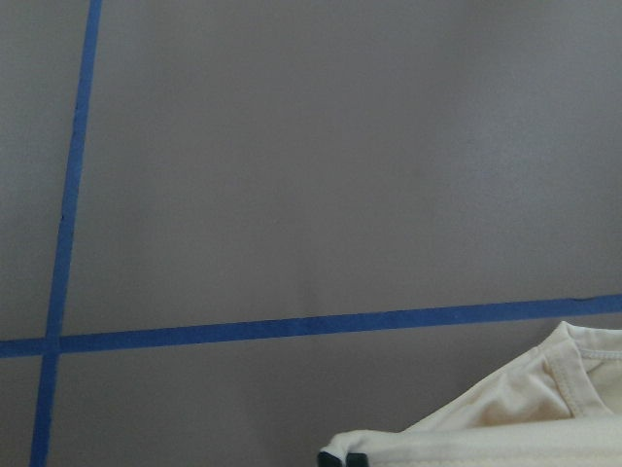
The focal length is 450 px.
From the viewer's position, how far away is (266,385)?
0.249 meters

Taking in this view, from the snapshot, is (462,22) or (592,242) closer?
(592,242)

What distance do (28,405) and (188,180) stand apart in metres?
0.158

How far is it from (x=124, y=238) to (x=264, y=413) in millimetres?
137

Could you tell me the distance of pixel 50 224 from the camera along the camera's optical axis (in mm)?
291

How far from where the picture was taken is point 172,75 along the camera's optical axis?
0.326 m

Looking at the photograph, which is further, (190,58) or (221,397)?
(190,58)

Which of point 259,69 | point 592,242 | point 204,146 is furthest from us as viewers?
point 259,69

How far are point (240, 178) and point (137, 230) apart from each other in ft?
0.236

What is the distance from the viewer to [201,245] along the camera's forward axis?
27.9 cm

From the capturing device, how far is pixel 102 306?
0.270 metres

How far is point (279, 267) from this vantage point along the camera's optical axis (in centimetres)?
27.2

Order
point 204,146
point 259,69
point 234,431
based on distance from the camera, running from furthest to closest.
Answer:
point 259,69 → point 204,146 → point 234,431

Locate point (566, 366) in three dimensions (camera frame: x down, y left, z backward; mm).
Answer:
(69, -134, -238)

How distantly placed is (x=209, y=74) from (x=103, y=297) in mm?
169

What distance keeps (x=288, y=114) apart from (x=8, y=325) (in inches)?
8.57

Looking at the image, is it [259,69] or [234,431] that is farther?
[259,69]

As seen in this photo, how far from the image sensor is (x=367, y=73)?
1.035 feet

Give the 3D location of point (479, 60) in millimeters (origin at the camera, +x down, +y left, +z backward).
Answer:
(-122, -117, -314)

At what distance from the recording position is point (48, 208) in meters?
0.295

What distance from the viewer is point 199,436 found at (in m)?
0.242

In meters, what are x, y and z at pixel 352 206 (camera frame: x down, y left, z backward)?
(-0.018, -0.025, -0.282)

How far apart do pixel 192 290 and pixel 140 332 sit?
0.124 feet
